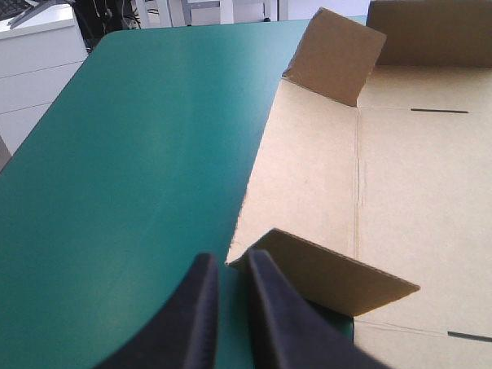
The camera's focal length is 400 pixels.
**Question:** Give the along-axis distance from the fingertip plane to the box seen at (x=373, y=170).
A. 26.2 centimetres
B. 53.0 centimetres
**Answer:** A.

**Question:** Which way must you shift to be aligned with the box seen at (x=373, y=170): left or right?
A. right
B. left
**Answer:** A.

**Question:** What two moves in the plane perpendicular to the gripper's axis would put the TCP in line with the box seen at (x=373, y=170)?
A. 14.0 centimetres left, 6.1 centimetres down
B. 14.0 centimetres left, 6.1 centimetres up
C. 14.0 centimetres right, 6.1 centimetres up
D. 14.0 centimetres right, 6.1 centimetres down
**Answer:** D.

